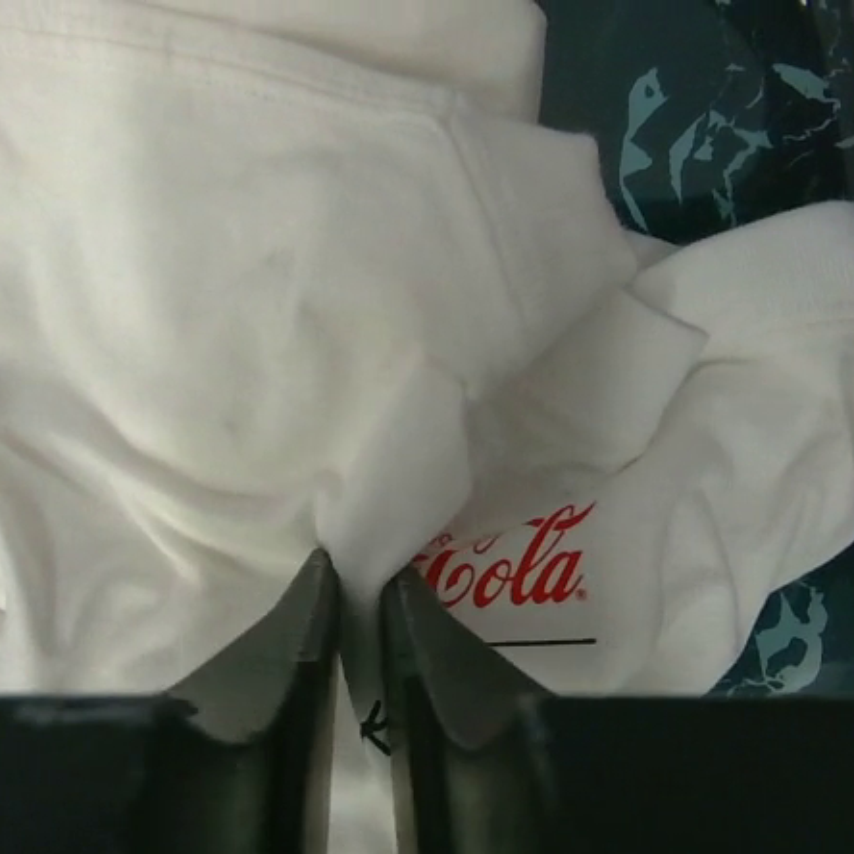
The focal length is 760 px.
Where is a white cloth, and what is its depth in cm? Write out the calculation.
Pixel: (139, 302)
Opposite edges: (359, 45), (359, 708)
Span in the image = 708 − 45 = 663 px
Physical span ≈ 12.2 cm
Depth = focal length × physical span ÷ span in the image = 760 × 12.2 ÷ 663 = 14.0 cm
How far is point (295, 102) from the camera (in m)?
0.135
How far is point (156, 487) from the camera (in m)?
0.149
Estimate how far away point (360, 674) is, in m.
0.138
